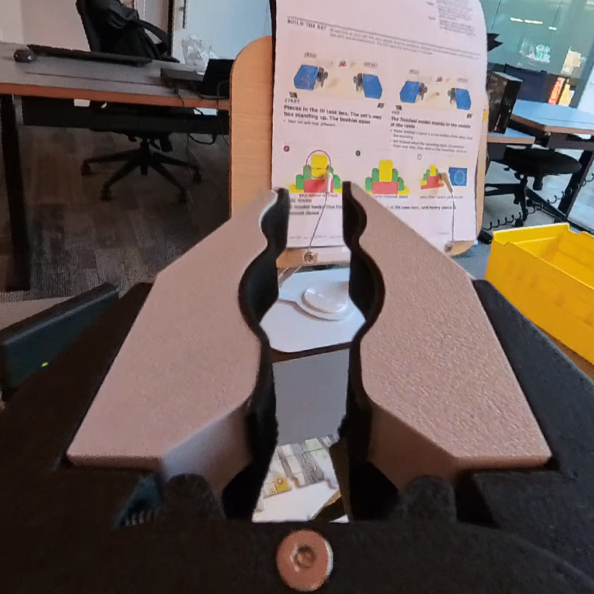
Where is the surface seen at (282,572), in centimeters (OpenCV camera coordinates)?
(-0.1, 2.9, 5.5)

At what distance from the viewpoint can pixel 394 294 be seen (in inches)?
3.62

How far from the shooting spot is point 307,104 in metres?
0.464

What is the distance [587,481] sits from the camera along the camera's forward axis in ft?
0.206

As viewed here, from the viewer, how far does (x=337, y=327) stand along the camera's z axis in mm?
627

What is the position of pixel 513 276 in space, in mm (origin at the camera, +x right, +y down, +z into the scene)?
(342, -37, 722)

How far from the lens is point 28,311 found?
0.567 metres

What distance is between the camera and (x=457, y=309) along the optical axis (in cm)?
8.8

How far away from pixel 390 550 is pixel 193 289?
0.191 feet

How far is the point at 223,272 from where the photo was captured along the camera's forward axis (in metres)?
0.099

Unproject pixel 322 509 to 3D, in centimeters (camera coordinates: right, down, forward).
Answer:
(2.1, 15.4, 37.7)

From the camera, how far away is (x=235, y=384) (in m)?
0.077

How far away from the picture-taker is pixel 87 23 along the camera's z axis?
2.078 m
